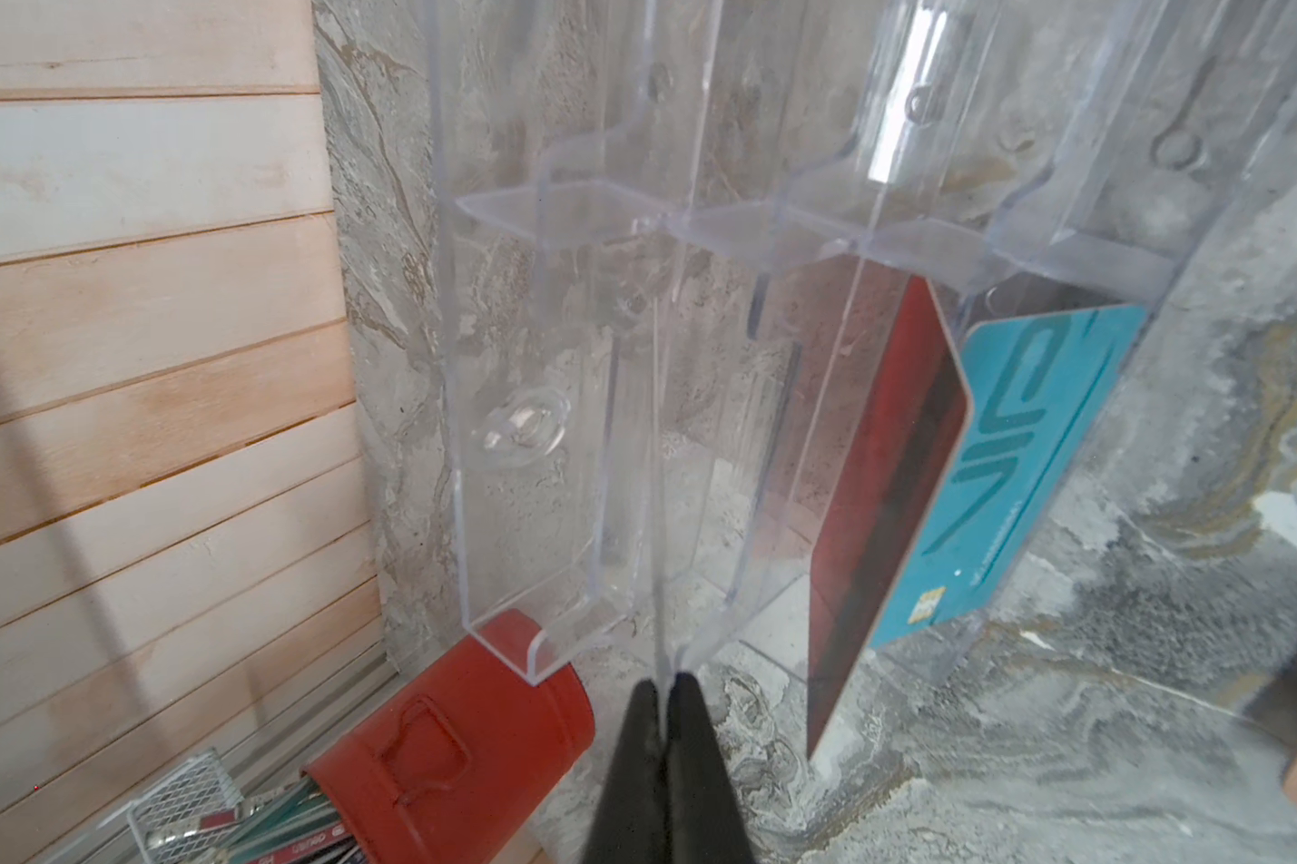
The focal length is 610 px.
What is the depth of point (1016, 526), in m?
0.14
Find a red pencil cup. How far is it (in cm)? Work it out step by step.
Pixel: (439, 775)
Edges: (402, 690), (515, 829)
Span in the image = √((515 - 402)² + (829 - 690)²) = 179 px
Physical span ≈ 8.3 cm
Depth = focal length · physical span / span in the image = 610 · 8.3 / 179 = 28.3 cm
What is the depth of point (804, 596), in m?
0.21
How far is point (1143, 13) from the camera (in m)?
0.11
